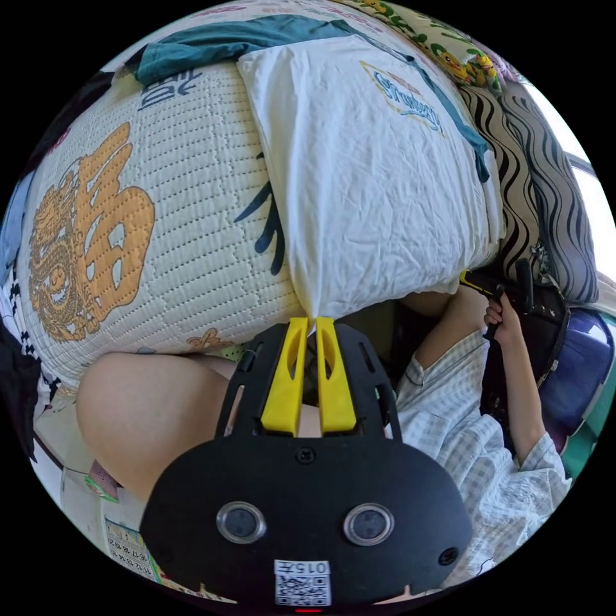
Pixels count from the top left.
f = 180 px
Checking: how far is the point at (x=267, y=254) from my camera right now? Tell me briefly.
5.2 inches, roughly.

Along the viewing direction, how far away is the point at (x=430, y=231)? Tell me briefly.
The camera is 8.4 inches from the point at (x=430, y=231).

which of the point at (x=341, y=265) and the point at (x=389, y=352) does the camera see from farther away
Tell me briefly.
Probably the point at (x=389, y=352).

